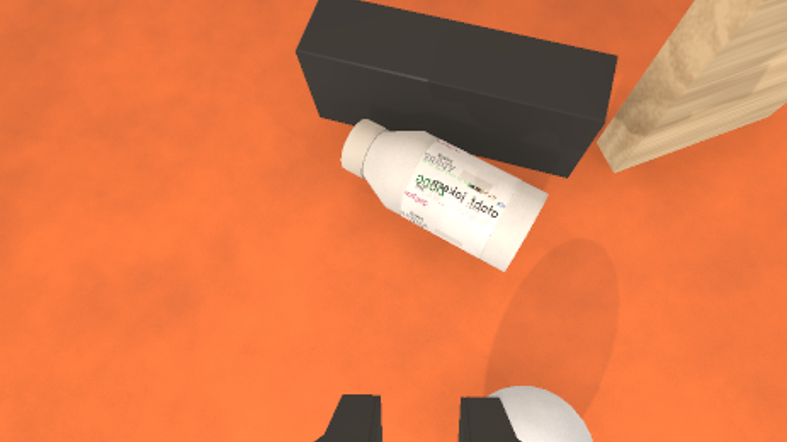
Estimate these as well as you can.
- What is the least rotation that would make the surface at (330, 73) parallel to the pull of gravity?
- roughly 0 degrees
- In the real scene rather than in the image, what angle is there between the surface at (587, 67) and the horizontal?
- roughly 0 degrees
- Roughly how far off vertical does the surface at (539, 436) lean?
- roughly 70 degrees
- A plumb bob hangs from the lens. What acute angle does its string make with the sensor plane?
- roughly 68 degrees
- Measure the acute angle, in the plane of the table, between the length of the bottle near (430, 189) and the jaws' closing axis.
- roughly 30 degrees
